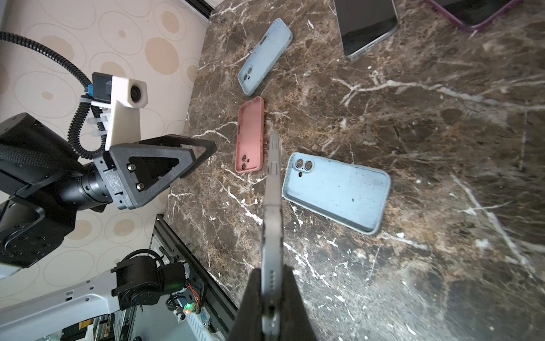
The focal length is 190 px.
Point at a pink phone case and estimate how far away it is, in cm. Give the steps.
Pixel: (248, 162)
Edges: (248, 172), (250, 100)
Size in pixels = sqrt((250 - 248)**2 + (172 - 100)**2) = 72 px
Real size ~ 15.3 cm
Distance = focal length * real size / size in pixels = 190 * 15.3 / 72 = 40.4 cm
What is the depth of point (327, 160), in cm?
27.9
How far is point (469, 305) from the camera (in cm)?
16.8
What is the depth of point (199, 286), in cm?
43.7
